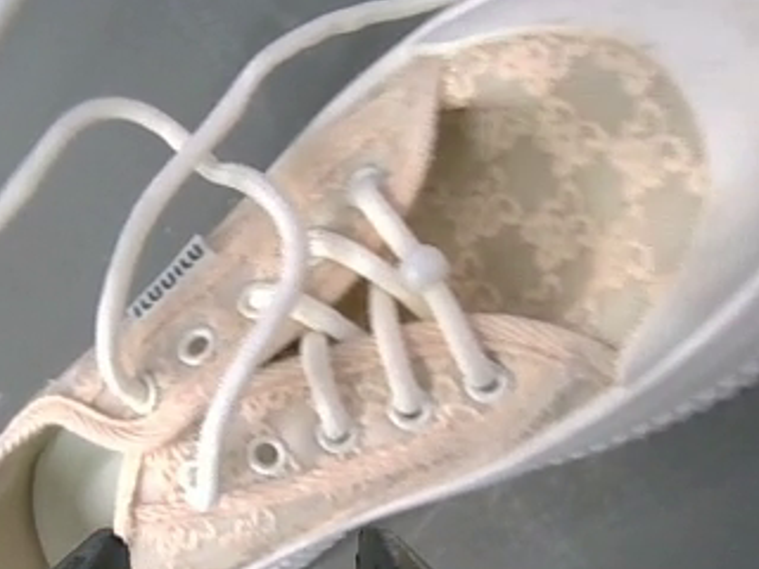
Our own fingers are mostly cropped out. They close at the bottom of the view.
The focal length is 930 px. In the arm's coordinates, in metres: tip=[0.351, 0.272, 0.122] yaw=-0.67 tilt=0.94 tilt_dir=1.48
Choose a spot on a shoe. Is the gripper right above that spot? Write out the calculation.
Shoe: pixel (670, 136)
Where the gripper would land: (402, 492)
Offset right in the picture: about 0.049 m
Offset up in the picture: about 0.067 m
Picture right, in the arm's axes = (cos(yaw), sin(yaw)) = (cos(-0.67), sin(-0.67)) = (0.784, -0.621)
Picture up, in the arm's axes = (-sin(yaw), cos(yaw)) = (0.621, 0.784)
Move = offset right * picture right + offset up * picture up = 0.049 * (0.784, -0.621) + 0.067 * (0.621, 0.784) = (0.080, 0.022) m
New position = tip + move = (0.351, 0.272) + (0.080, 0.022) = (0.431, 0.294) m
Length of the move = sqrt(0.080^2 + 0.022^2) = 0.083 m
Lined up (within 0.02 m)? 0.083 >= 0.02, so no
